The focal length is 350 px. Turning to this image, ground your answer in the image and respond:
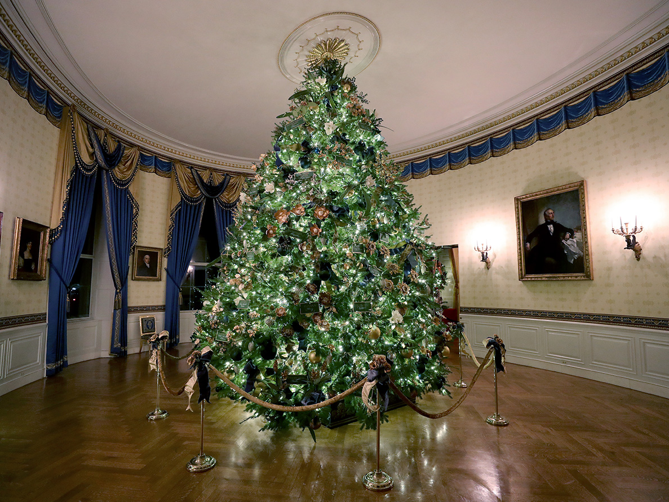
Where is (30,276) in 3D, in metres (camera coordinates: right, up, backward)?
(-4.42, -0.37, -5.06)

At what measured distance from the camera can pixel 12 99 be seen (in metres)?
4.62

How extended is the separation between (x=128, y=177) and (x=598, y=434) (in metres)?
8.42

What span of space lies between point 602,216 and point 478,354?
3413mm

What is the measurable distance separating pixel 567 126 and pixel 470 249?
2758 millimetres

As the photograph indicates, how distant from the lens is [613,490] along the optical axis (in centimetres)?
241

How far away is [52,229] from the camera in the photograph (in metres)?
5.53

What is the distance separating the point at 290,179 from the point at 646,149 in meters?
5.03

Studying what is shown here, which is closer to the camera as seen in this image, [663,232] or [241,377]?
[241,377]

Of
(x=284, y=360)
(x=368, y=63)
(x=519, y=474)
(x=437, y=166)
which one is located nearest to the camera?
(x=519, y=474)

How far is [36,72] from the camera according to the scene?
5095 mm

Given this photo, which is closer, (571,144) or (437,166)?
(571,144)

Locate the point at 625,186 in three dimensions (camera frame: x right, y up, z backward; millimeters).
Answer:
(4260, 936, -5131)

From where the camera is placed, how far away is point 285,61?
5.31 metres

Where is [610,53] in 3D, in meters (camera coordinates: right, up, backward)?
(4.04, 2.89, -5.14)

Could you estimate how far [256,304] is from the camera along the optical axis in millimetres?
3508

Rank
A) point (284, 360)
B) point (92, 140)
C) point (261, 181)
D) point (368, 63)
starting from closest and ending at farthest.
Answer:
point (284, 360) → point (261, 181) → point (368, 63) → point (92, 140)

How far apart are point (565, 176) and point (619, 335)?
2624 millimetres

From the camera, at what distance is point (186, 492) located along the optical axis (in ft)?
7.84

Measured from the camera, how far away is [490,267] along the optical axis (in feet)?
23.0

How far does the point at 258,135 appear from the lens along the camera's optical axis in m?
7.82

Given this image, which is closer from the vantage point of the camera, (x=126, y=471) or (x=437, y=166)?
(x=126, y=471)

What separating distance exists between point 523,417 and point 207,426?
10.8 feet
